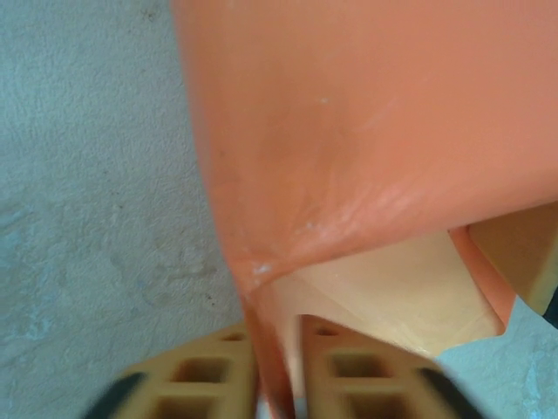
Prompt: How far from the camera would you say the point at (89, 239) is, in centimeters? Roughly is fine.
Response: 10

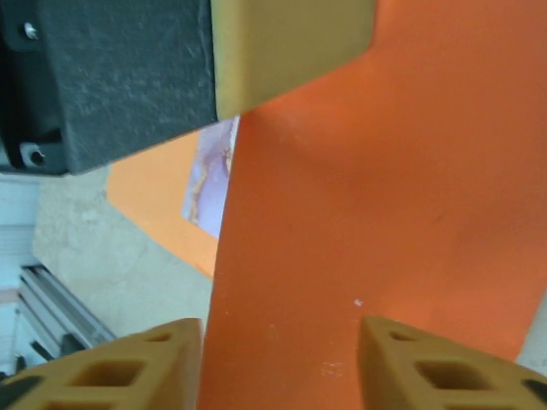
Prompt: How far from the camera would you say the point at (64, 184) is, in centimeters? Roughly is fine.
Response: 54

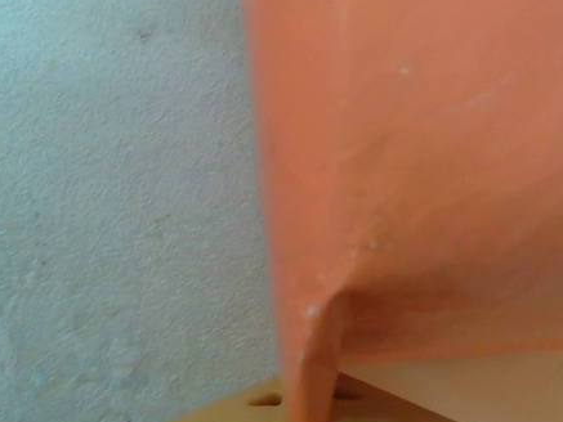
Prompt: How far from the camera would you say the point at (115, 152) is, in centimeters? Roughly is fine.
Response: 12

